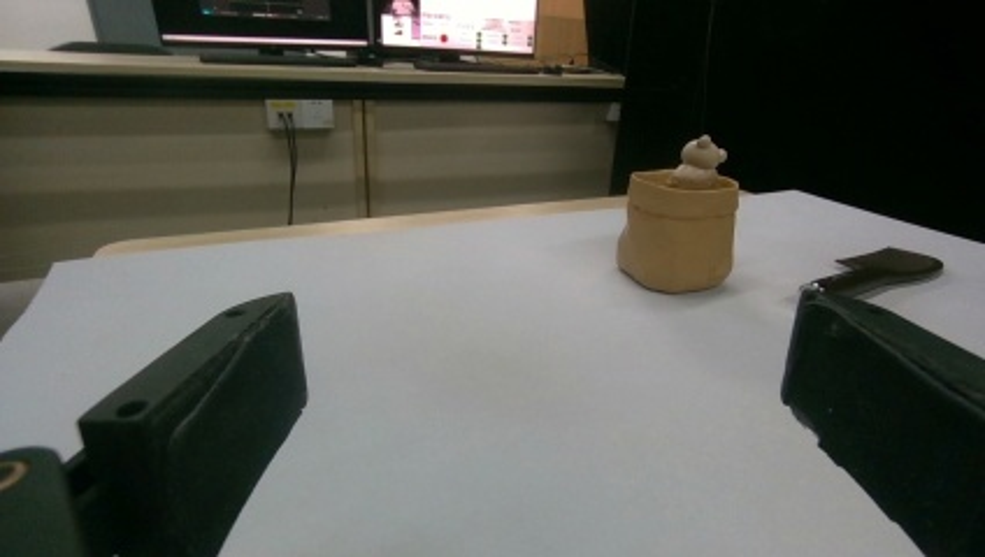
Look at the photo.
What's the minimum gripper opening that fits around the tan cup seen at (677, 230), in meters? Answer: ~0.075 m
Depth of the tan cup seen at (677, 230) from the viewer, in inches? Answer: ~13.6 in
